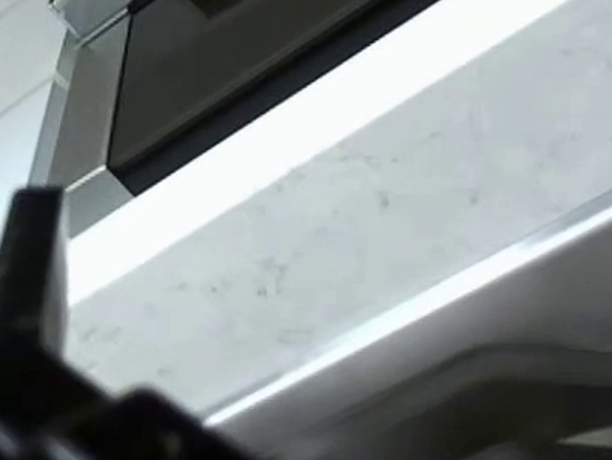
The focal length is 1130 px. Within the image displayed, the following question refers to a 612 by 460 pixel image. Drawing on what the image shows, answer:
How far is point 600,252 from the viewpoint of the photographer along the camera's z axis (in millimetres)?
381

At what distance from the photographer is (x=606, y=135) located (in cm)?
36.2

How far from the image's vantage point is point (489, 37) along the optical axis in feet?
1.112

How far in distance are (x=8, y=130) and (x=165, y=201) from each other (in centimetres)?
24.1

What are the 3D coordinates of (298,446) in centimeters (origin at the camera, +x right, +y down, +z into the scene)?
(-0.4, 8.0, 43.6)

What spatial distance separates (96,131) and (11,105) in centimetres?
15.1

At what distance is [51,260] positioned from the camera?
13.4cm

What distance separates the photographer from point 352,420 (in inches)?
16.86

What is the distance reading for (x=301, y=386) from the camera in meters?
0.414

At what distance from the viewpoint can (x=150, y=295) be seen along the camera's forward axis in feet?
1.289

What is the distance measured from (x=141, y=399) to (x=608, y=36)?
0.270 meters

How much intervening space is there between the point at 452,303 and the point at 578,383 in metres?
0.062

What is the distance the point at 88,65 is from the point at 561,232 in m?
0.288

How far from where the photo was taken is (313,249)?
384mm

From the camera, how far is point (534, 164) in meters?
0.367

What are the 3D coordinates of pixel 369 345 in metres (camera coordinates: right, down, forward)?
(0.021, 0.039, 0.403)

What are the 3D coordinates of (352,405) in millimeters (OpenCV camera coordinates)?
(15, 62, 419)
